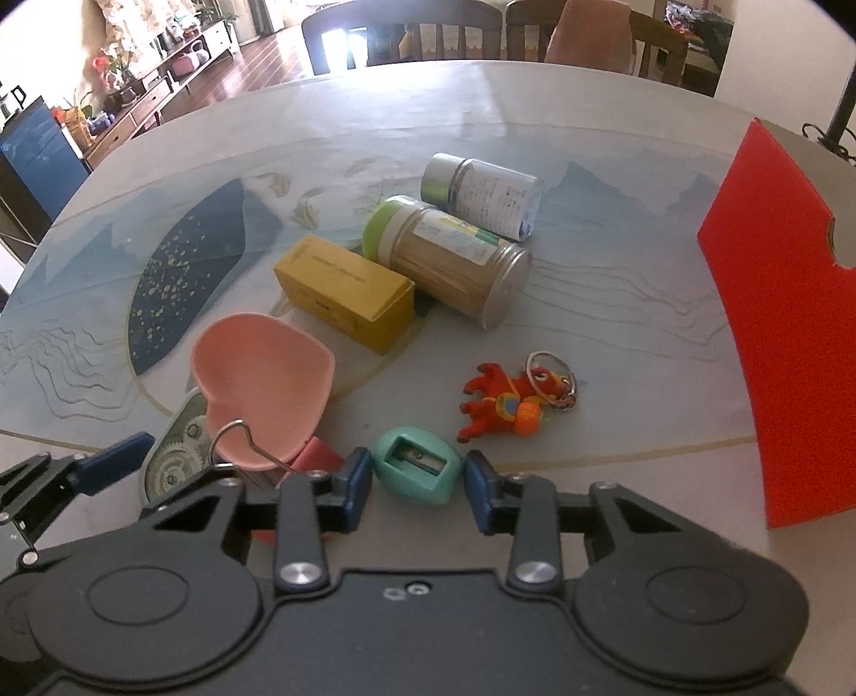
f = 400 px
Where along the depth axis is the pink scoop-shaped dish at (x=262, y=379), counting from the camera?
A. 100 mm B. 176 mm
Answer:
B. 176 mm
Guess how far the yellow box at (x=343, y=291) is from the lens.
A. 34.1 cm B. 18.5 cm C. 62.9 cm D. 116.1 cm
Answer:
B. 18.5 cm
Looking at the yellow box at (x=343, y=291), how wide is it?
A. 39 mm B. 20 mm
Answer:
A. 39 mm
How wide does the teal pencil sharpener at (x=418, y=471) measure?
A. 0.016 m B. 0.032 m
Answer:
B. 0.032 m
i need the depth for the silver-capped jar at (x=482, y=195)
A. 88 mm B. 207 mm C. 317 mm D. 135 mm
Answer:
B. 207 mm
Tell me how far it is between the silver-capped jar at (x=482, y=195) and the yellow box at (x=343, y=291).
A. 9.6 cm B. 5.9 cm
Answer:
A. 9.6 cm
